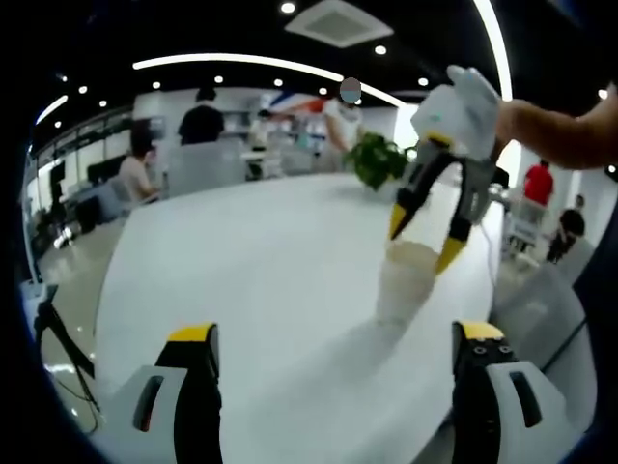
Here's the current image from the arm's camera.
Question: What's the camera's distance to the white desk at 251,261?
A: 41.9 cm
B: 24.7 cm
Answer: A

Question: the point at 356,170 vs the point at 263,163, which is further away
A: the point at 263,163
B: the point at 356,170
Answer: A

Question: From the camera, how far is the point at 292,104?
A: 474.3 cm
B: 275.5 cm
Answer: A

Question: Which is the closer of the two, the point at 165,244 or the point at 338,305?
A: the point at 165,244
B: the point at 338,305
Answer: B

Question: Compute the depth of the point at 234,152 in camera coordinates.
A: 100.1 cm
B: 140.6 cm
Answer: A

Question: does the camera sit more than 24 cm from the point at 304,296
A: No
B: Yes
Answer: B

